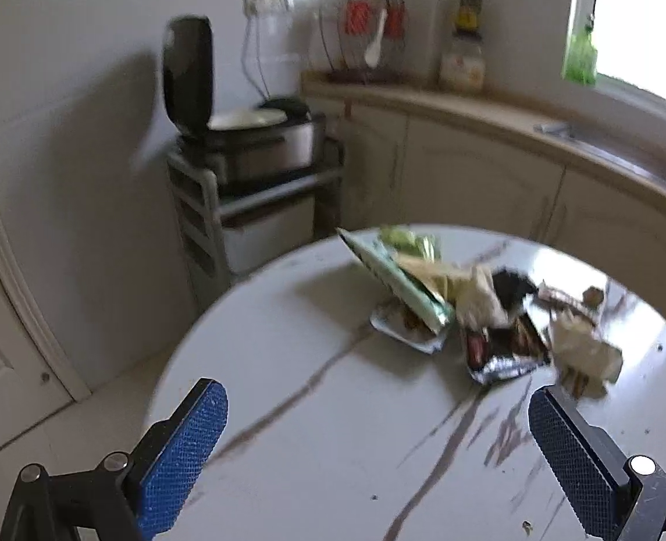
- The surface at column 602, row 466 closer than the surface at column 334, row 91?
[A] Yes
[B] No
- A
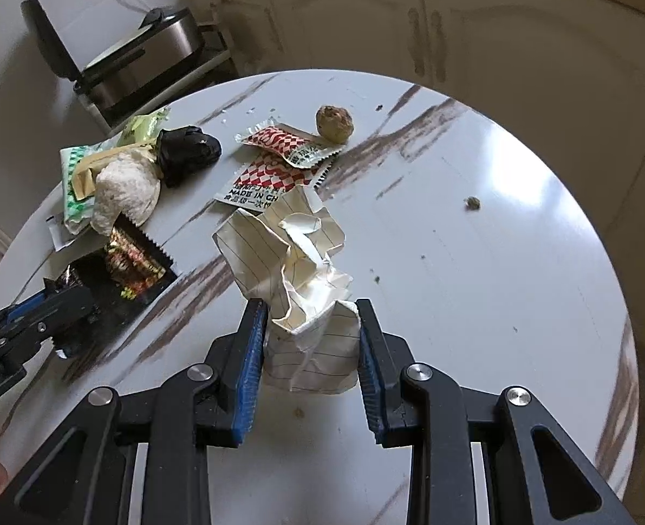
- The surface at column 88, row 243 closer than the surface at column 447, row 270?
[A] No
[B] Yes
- A
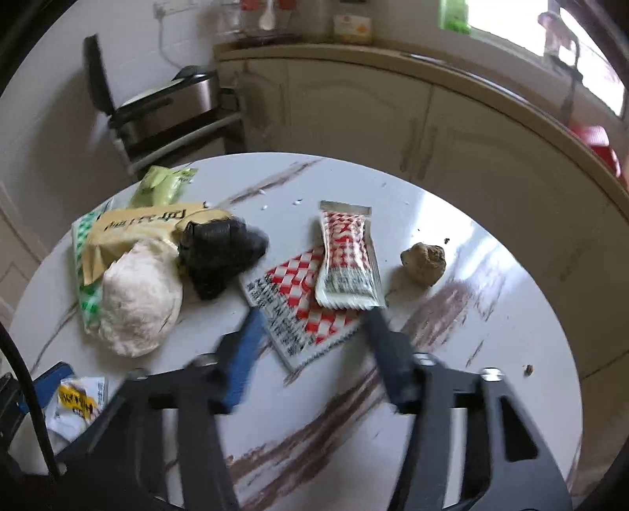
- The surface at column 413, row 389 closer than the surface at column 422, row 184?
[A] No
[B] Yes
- B
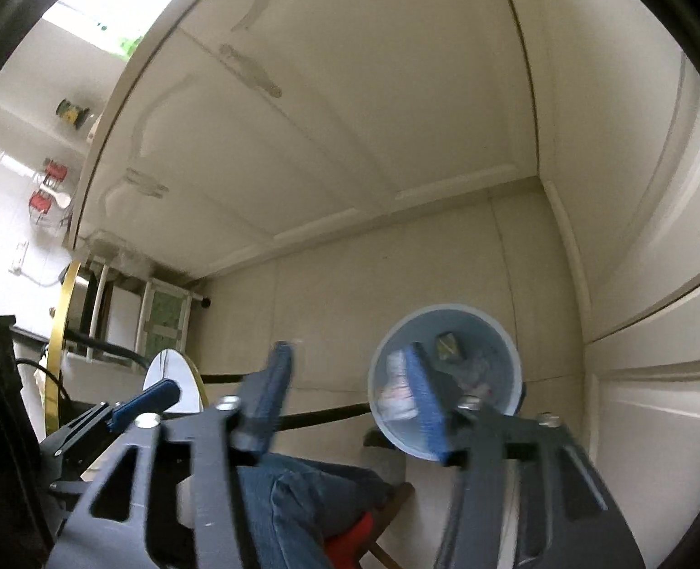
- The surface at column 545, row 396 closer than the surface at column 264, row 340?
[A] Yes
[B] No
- A
